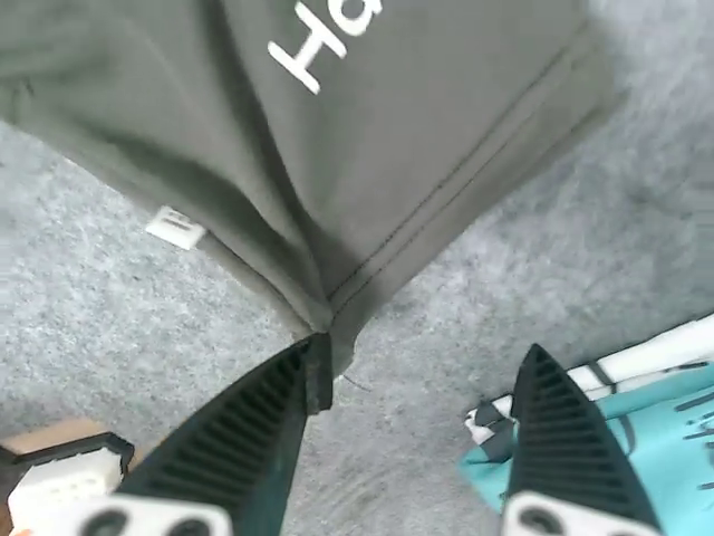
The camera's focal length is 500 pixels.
> In this picture, how far from the camera is the spot at pixel (502, 470)?
The spot at pixel (502, 470) appears at a camera distance of 8.0in.
> Which is more close to camera, the spot at pixel (659, 289) or the spot at pixel (211, 60)?
Of the spot at pixel (659, 289) and the spot at pixel (211, 60), the lower depth value goes to the spot at pixel (211, 60).
> What distance separates the spot at pixel (610, 121) from the spot at pixel (161, 276)?
Taking depth into account, the spot at pixel (610, 121) and the spot at pixel (161, 276) are 7.1in apart.
> From where this photo was taken, how far away is the spot at pixel (175, 141)?
Relative to the camera, the spot at pixel (175, 141) sits at a depth of 7.1in.
> Nearer to camera: the spot at pixel (610, 121), or the spot at pixel (161, 276)?
Checking the spot at pixel (610, 121) against the spot at pixel (161, 276), the one with less depth is the spot at pixel (610, 121).
> Find the distance between the spot at pixel (107, 61) and the camera.
From the viewpoint of this photo, the spot at pixel (107, 61) is 6.7in away.
